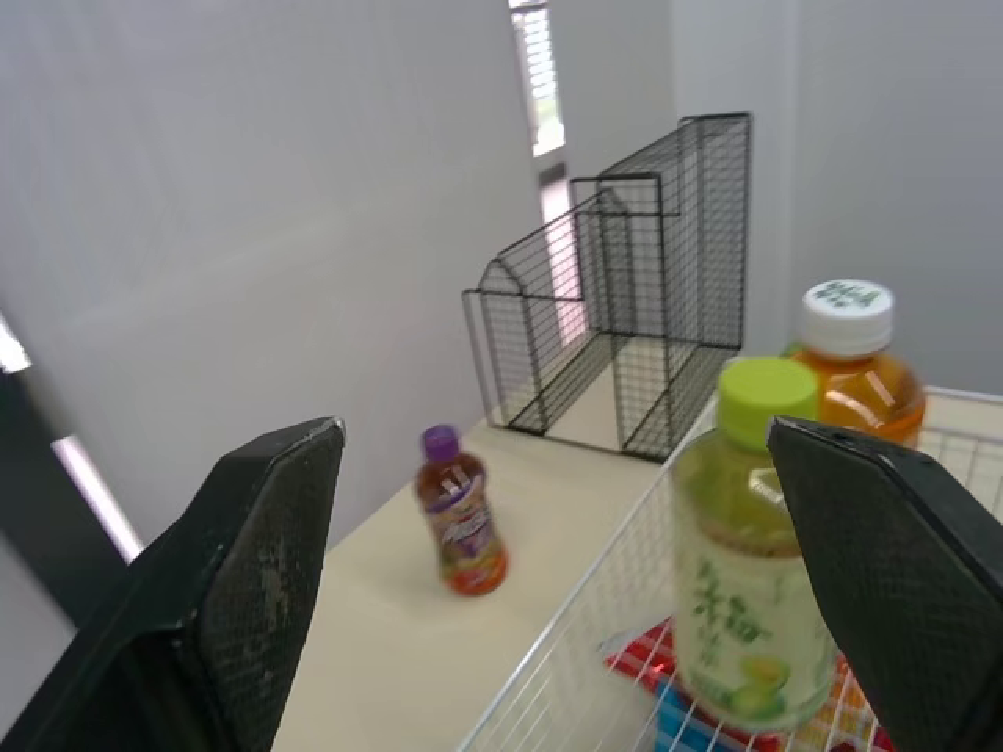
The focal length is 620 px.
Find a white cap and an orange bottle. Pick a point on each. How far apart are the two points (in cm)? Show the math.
White cap: pixel (848, 312), depth: about 21.4 cm
Orange bottle: pixel (450, 478), depth: about 48.8 cm
Difference in the image plane: about 19.2 cm
Depth difference = 48.8 - 21.4 = 27.4 cm
Total distance = sqrt(difference in the image plane^2 + depth difference^2) = sqrt(19.2^2 + 27.4^2) = 33.5 cm
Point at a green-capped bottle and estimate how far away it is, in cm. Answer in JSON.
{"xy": [754, 643], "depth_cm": 21.5}
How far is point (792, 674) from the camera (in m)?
0.218
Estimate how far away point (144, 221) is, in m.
0.558
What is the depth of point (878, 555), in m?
0.074
